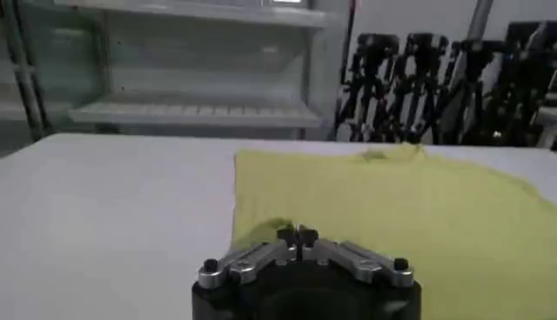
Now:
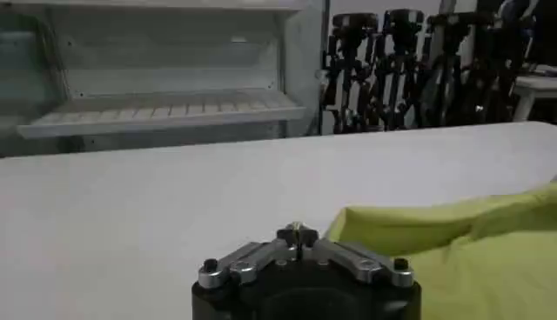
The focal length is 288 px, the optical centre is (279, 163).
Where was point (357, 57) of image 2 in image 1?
[377, 75]
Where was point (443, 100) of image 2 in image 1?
[462, 123]
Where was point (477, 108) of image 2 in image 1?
[495, 134]
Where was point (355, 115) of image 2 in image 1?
[371, 130]
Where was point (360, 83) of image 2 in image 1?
[378, 99]
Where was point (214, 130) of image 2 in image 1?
[237, 131]
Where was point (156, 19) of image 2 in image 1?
[195, 27]
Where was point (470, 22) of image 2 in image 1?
[496, 50]
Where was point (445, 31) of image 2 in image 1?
[468, 57]
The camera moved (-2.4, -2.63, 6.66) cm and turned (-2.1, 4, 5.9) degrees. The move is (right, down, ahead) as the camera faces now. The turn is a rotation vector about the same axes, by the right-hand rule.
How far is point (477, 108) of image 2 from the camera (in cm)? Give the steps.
In image 1: (495, 134)
Lens distortion: small
Corrected for the turn = (495, 134) rotated by (2.1, -4, -5.9) degrees = (462, 105)
Disparity in x = 462 - 477 = -15 px
Pixels from centre = 462 - 279 = 183 px
Depth = (focal length × move right - pixels from centre × move ahead) / disparity = (288 × (-2.4) - 183 × 6.66) / (-15) = (-691.2 - 1218.78) / (-15) = -1909.98 / (-15) = 127.3 cm
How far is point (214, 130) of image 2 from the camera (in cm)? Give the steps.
In image 1: (237, 131)
Lens distortion: small
Corrected for the turn = (237, 131) rotated by (2.1, -4, -5.9) degrees = (212, 125)
Disparity in y = 125 - 130 = -5 px, too small to triangulate
Depth by eye ≈ 133.5 cm
